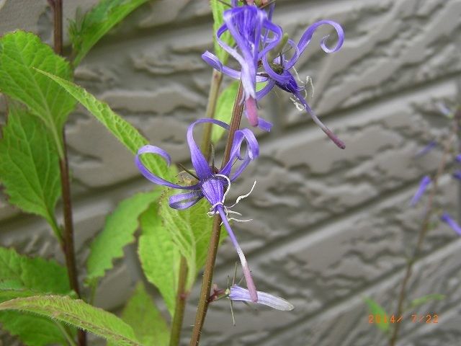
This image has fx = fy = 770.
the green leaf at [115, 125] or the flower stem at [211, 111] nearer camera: green leaf
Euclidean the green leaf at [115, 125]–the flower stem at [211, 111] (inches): 2
